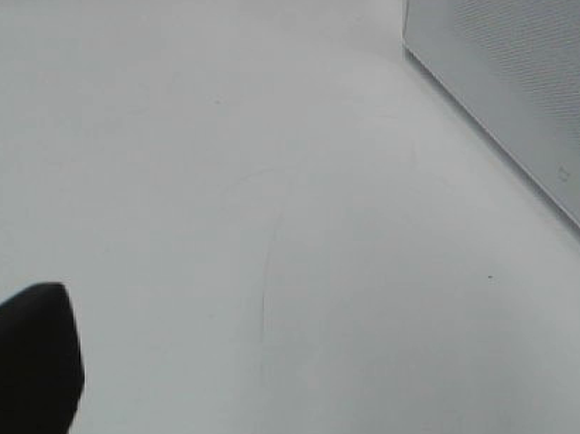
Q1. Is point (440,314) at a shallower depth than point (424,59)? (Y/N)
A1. Y.

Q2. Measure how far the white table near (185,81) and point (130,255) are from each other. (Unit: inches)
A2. 6.2in.

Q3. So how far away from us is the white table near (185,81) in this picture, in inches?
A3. 20.9in.

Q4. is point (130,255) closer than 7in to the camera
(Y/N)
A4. N.

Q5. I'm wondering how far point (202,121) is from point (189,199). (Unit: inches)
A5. 2.8in.

